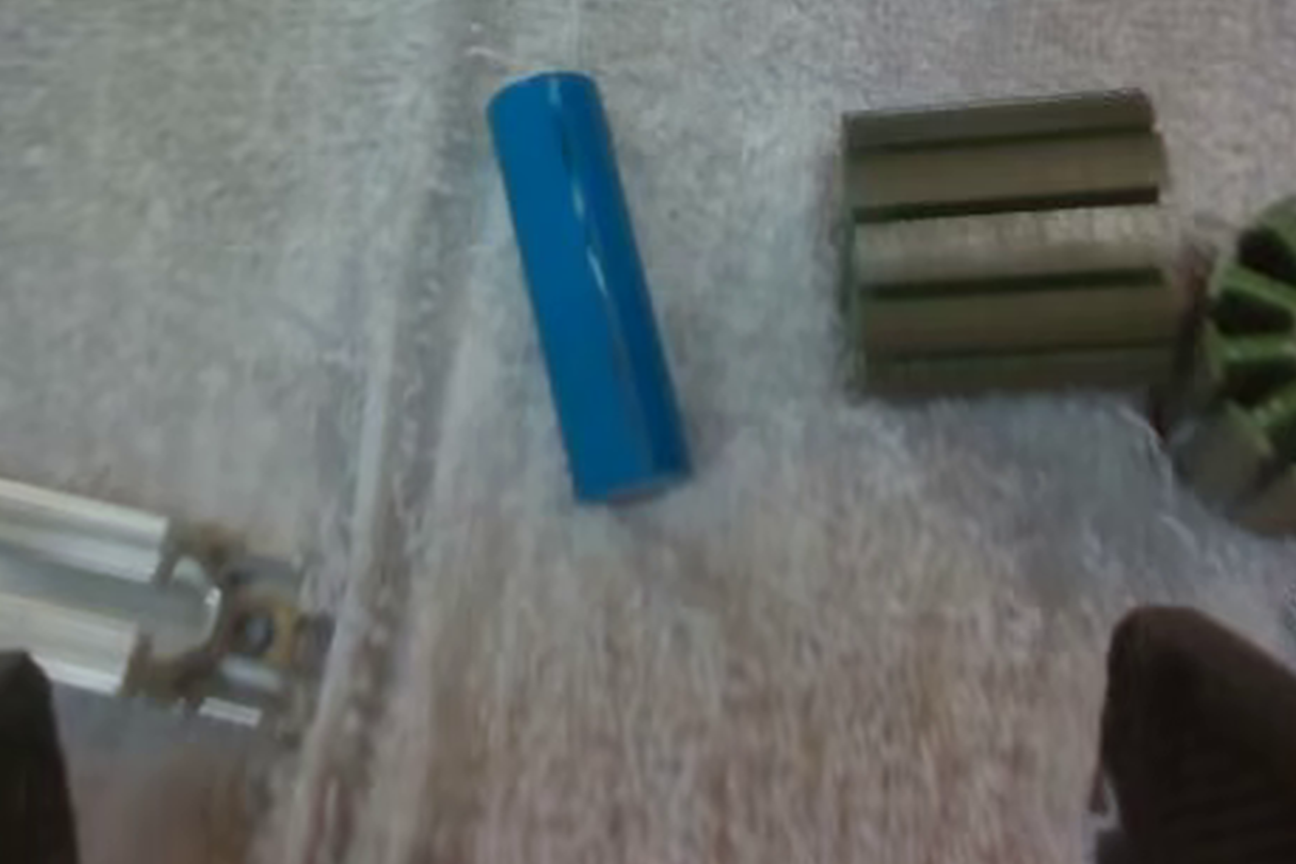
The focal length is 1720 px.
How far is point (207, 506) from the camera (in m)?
0.269
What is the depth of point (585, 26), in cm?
28.3
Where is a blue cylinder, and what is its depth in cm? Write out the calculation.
Location: (549, 131)
Edges: (539, 74), (636, 495)
Span in pixels = √((636 − 539)² + (495 − 74)²) = 432 px
True span ≈ 6.6 cm
Distance = focal length × true span ÷ span in pixels = 1720 × 6.6 ÷ 432 = 26.3 cm
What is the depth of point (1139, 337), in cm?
22.7
